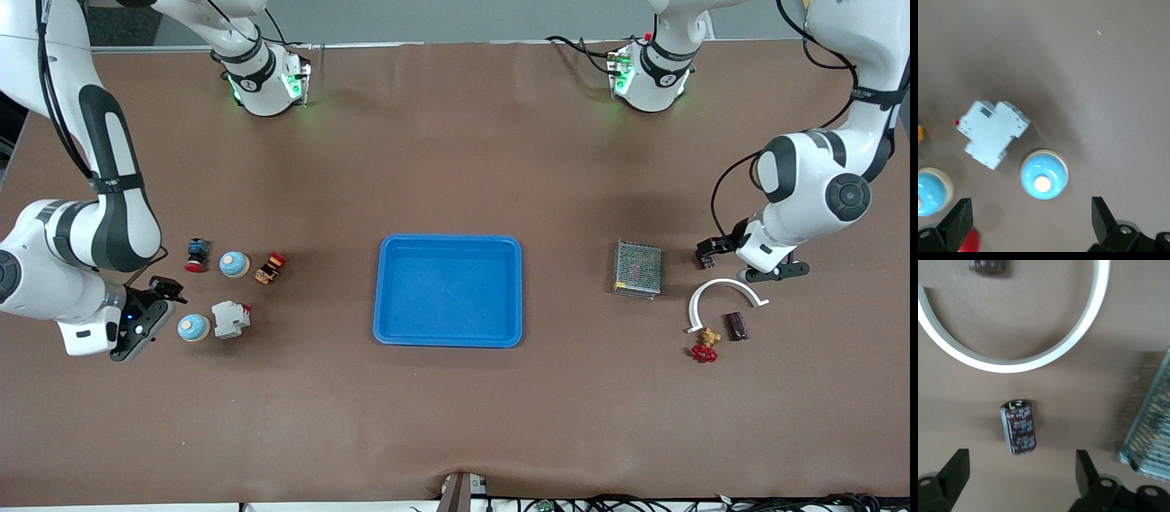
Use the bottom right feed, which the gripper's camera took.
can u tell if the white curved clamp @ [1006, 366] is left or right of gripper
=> Left
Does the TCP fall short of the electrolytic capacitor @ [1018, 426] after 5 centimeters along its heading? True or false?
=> False
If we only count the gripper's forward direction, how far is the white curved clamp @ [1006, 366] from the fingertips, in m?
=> 0.030 meters
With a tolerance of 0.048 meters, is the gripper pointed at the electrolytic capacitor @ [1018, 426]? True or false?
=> True
